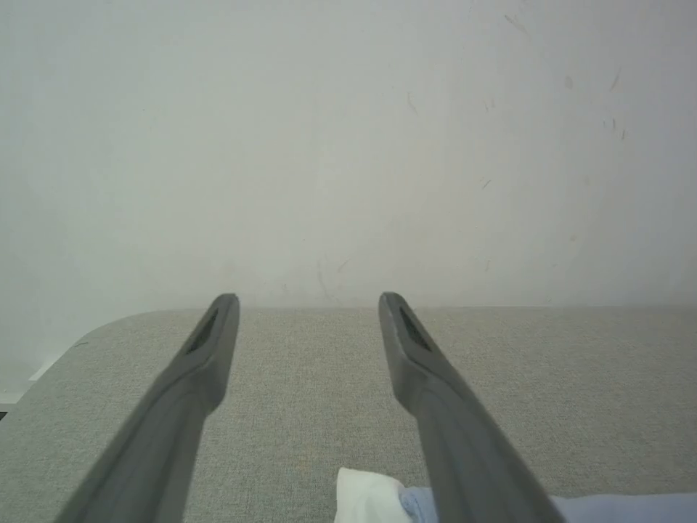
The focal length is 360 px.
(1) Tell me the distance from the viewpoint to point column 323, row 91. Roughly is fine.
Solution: approximately 46 centimetres
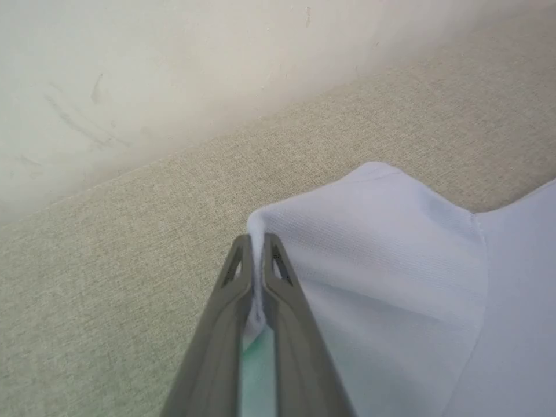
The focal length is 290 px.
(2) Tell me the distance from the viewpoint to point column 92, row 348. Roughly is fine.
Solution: approximately 15 centimetres
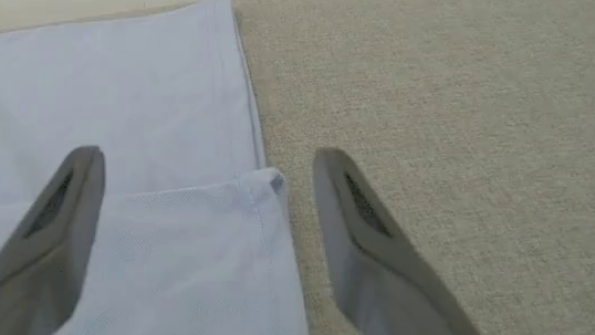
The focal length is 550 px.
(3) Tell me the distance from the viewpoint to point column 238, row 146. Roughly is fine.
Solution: approximately 26 centimetres
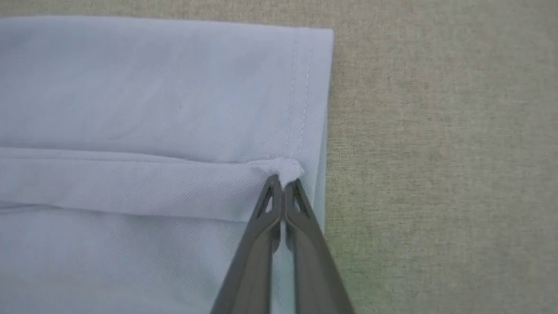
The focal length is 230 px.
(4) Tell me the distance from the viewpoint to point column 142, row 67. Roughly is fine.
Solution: approximately 12 centimetres
